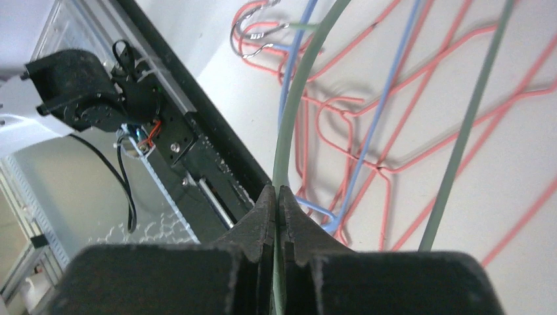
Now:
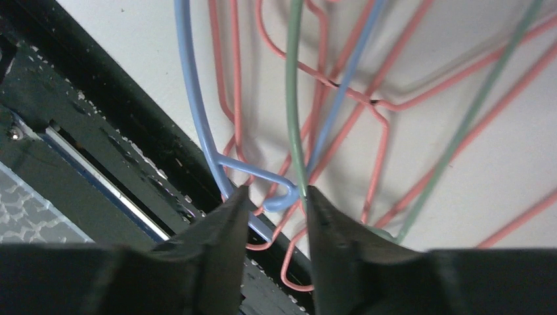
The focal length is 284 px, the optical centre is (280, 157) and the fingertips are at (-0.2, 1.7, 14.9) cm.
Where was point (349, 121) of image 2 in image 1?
[367, 179]
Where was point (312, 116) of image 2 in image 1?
[346, 177]
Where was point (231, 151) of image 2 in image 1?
[300, 193]
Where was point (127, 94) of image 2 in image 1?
[245, 163]
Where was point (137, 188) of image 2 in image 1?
[239, 216]
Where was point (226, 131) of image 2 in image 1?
[298, 183]
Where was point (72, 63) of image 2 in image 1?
[221, 145]
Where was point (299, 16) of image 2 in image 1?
[338, 123]
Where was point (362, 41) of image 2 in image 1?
[372, 135]
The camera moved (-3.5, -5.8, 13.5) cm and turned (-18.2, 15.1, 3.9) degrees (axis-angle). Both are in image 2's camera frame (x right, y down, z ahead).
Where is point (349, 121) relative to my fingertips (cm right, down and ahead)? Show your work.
Match in image 1: (367, 179)
Lens distortion: small
Without the rotation = (367, 179) rotated by (18.2, -15.1, -3.9) degrees = (289, 85)
Parallax in x = 289 - 349 = -60 px
Pixels from centre = 289 - 280 = 9 px
Depth = (focal length · move right - pixels from centre · move ahead) / parallax = (284 · (-3.5) - 9 · 13.5) / (-60) = (-994 - 121.5) / (-60) = -1115.5 / (-60) = 18.6 cm
Right of the camera = (x - centre x) · depth / focal length = (349 - 280) · 18.6 / 284 = 4.5 cm
Down from the camera = (y - centre y) · depth / focal length = (121 - 157) · 18.6 / 284 = -2.4 cm
Offset = (right, down, depth) - fingertips = (4.5, -2.4, 18.6) - (-0.2, 1.7, 14.9) = (4.7, -4.1, 3.7) cm
If I closed now, would that point be between the fingertips? no
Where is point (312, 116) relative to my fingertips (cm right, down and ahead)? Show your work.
Match in image 1: (346, 177)
Lens distortion: small
Without the rotation = (346, 177) rotated by (18.2, -15.1, -3.9) degrees = (268, 83)
Parallax in x = 268 - 312 = -44 px
Pixels from centre = 268 - 280 = -12 px
Depth = (focal length · move right - pixels from centre · move ahead) / parallax = (284 · (-3.5) - (-12) · 13.5) / (-44) = (-994 - (-162)) / (-44) = -832 / (-44) = 18.9 cm
Right of the camera = (x - centre x) · depth / focal length = (312 - 280) · 18.9 / 284 = 2.1 cm
Down from the camera = (y - centre y) · depth / focal length = (116 - 157) · 18.9 / 284 = -2.7 cm
Offset = (right, down, depth) - fingertips = (2.1, -2.7, 18.9) - (-0.2, 1.7, 14.9) = (2.3, -4.4, 4.0) cm
If I closed now, would that point be between the fingertips? no
